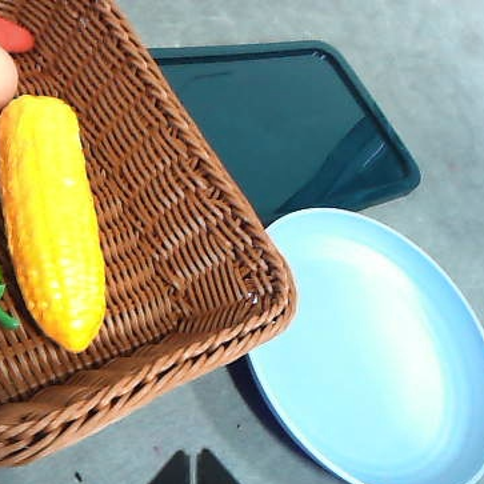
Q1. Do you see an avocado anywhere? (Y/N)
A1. N

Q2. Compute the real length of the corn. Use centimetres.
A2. 13.4 centimetres

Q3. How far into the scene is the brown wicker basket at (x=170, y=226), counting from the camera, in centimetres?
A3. 34.7 centimetres

